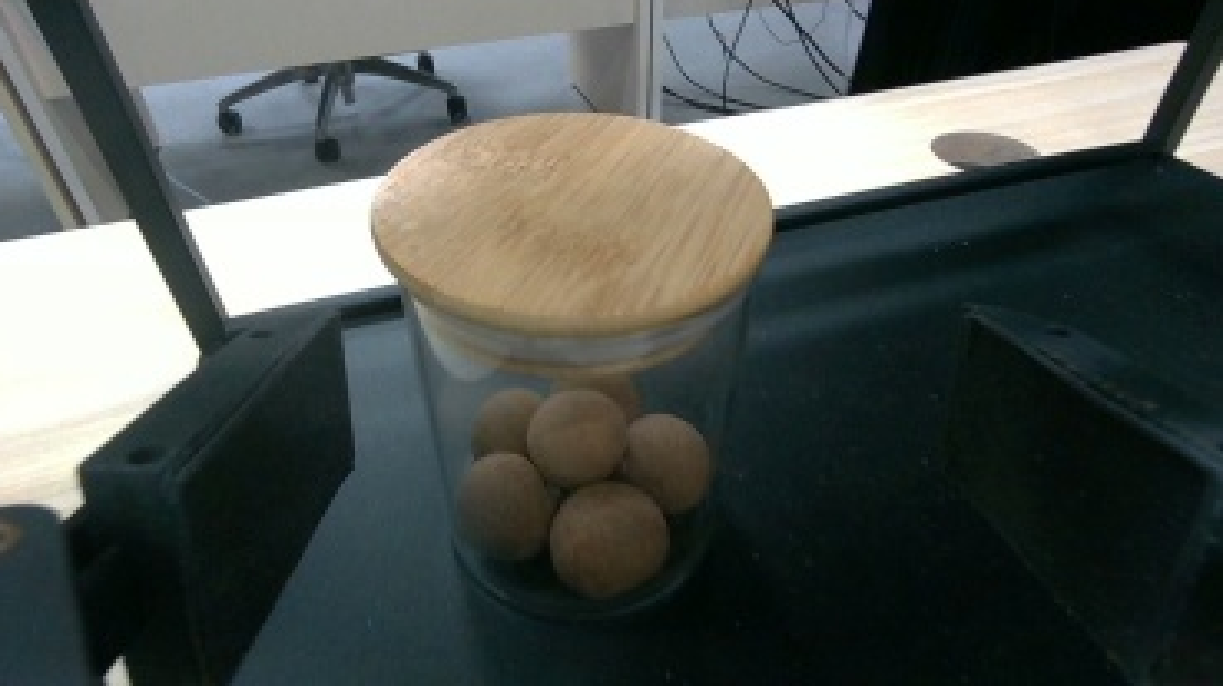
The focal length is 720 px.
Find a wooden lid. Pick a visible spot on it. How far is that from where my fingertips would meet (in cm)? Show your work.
Where the fingertips would meet: pixel (655, 330), depth ≈ 11.2 cm
Wooden lid: pixel (568, 223), depth ≈ 11.7 cm
Ahead = object depth - fingertip depth = 11.7 - 11.2 = 0.5 cm
Right of the fingertips ≈ -1.4 cm
Down from the fingertips ≈ -1.7 cm
Straight-line distance = √(ahead² + right² + down²) = √(0.5² + (-1.4)² + (-1.7)²) = 2.3 cm
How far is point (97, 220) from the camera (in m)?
1.433
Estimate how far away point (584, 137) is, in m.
0.143
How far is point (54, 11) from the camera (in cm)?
16.4
